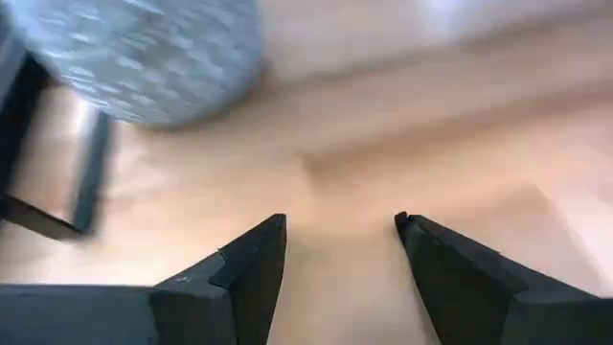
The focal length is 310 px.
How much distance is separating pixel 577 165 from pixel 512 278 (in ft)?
0.298

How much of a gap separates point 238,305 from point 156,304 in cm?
2.8

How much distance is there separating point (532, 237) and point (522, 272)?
5.5 cm

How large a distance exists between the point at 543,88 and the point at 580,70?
2.1cm

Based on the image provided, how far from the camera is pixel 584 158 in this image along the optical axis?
121 mm

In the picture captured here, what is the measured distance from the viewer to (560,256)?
10.3cm

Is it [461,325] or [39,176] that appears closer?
[461,325]

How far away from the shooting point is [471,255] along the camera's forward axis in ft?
0.234

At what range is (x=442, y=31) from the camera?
170 mm

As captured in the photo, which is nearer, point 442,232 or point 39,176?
point 442,232

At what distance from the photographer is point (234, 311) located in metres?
0.061

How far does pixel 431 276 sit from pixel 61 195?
0.158m

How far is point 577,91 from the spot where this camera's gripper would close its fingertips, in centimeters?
13.0

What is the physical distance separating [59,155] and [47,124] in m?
0.026

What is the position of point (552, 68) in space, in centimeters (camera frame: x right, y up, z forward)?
(11.9, 5.3, 15.1)

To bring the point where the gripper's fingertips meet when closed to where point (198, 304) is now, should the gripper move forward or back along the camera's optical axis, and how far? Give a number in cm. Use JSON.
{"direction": "back", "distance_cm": 6.3}

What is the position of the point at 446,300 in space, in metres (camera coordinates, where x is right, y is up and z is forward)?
(0.032, -0.029, 0.073)

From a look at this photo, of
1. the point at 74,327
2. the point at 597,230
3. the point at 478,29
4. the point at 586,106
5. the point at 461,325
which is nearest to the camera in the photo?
the point at 74,327

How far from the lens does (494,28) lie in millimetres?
168

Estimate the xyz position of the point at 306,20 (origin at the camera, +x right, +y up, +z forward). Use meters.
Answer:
(-0.002, 0.095, 0.189)

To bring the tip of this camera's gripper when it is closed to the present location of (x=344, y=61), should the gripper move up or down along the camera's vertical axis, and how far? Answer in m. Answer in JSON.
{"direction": "up", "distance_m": 0.082}

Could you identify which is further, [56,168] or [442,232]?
[56,168]

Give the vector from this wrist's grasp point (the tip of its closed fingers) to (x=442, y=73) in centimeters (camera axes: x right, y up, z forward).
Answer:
(5.8, 7.2, 4.9)

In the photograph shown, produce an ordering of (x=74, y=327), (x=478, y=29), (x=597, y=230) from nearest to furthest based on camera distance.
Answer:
(x=74, y=327)
(x=597, y=230)
(x=478, y=29)

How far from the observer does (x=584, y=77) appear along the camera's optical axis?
0.144 meters

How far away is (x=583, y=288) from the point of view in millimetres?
98

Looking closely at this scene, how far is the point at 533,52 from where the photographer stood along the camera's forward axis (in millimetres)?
158
